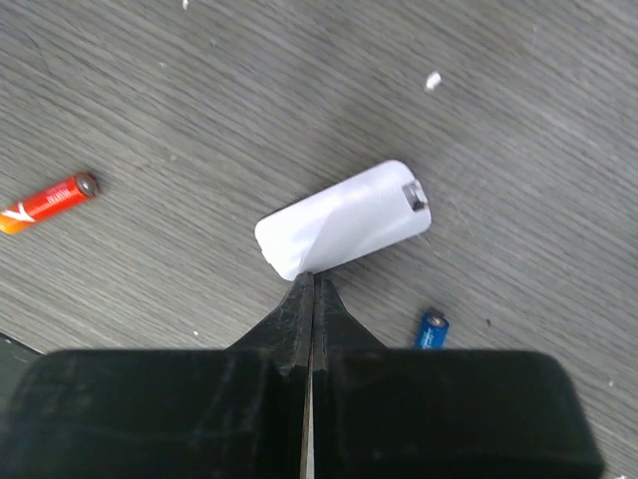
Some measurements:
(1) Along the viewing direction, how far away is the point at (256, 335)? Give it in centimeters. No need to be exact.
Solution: Approx. 9 cm
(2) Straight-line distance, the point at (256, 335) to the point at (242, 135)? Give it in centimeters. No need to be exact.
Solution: Approx. 7 cm
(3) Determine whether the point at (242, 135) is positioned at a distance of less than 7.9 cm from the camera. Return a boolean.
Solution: False
